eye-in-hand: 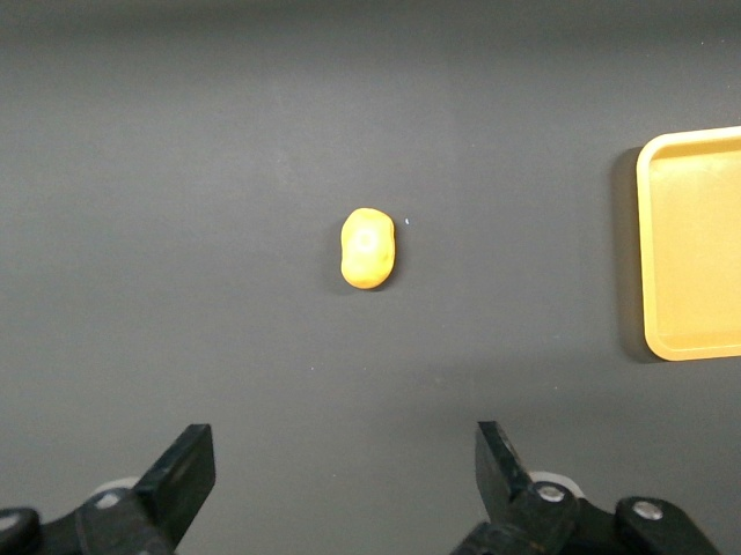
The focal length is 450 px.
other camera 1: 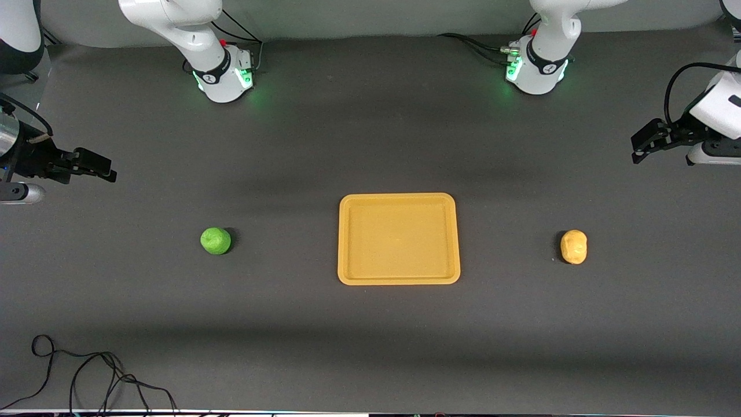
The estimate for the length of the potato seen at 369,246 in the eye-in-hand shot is 93 millimeters.
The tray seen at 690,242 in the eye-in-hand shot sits 535 millimeters from the camera.
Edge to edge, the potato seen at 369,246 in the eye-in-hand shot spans 61 millimeters.
